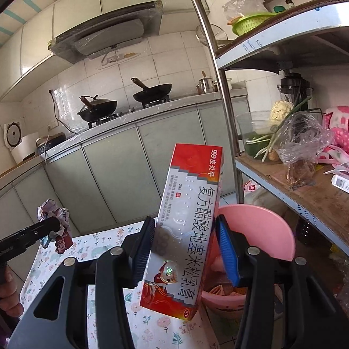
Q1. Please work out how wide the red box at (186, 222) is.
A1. Roughly 41 millimetres.

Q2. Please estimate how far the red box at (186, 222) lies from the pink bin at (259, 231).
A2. 297 millimetres or so.

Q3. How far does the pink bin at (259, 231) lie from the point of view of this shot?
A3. Somewhere near 339 millimetres.

